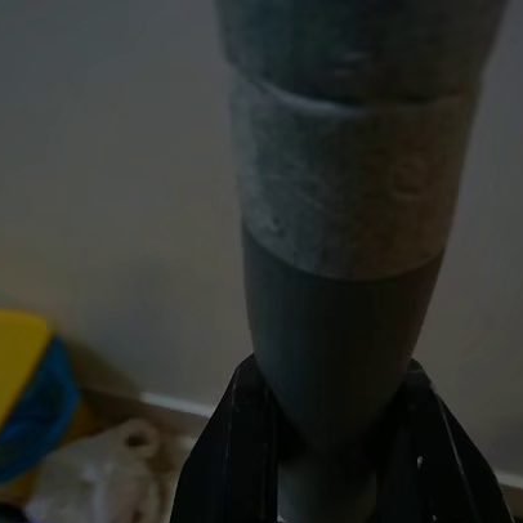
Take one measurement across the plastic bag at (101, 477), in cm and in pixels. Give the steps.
Actual size: about 18.6 cm
Endpoints: (52, 453), (157, 505)
Size in the image = sqrt((157 - 52)^2 + (505 - 453)^2) = 117 px
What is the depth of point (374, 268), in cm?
6.0
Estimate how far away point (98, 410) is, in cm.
94.7
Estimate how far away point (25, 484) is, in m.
0.755
